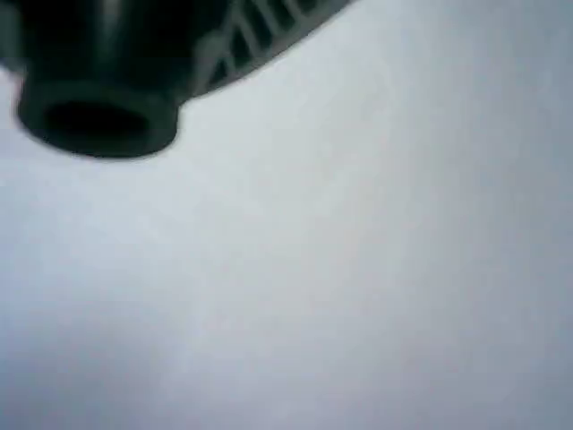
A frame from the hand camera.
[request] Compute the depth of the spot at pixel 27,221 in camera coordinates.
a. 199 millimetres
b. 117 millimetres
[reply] a.
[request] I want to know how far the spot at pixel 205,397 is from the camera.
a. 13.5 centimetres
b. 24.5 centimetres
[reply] b.
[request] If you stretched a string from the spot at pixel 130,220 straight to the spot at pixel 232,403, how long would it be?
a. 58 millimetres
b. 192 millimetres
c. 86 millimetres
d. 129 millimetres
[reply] d.
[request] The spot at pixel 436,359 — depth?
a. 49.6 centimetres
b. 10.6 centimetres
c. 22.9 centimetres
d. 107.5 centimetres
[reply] c.
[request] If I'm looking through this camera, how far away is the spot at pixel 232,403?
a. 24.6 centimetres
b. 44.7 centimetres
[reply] a.
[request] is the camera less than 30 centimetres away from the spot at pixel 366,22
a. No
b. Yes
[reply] b.
